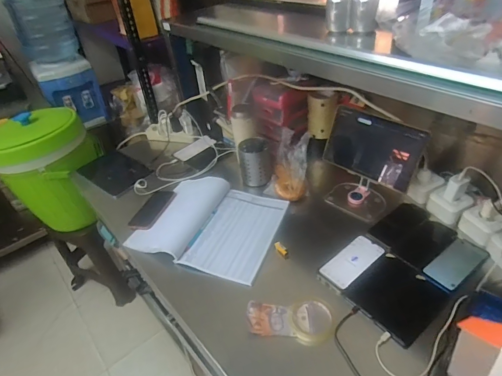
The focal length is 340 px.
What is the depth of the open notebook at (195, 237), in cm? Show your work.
Opposite edges: (134, 230), (259, 270)
Real size across the view ≈ 35.5 cm
Size in pixels = √((259 − 134)² + (270 − 230)²) = 131 px
Distance from the camera = focal length × real size ÷ size in pixels = 340 × 35.5 ÷ 131 = 92.1 cm
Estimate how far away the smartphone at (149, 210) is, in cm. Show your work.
Opposite edges: (168, 191), (135, 230)
Real size across the view ≈ 15.1 cm
Size in pixels = √((168 − 135)² + (230 − 191)²) = 51 px
Distance from the camera = focal length × real size ÷ size in pixels = 340 × 15.1 ÷ 51 = 100.7 cm
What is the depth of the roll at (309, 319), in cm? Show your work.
Opposite edges: (310, 299), (310, 345)
Real size across the view ≈ 9.5 cm
Size in pixels = 345 − 299 = 46 px
Distance from the camera = focal length × real size ÷ size in pixels = 340 × 9.5 ÷ 46 = 70.2 cm
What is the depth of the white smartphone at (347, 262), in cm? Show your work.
Opposite edges: (329, 282), (372, 242)
Real size across the view ≈ 13.8 cm
Size in pixels = √((372 − 329)² + (282 − 242)²) = 59 px
Distance from the camera = focal length × real size ÷ size in pixels = 340 × 13.8 ÷ 59 = 79.5 cm
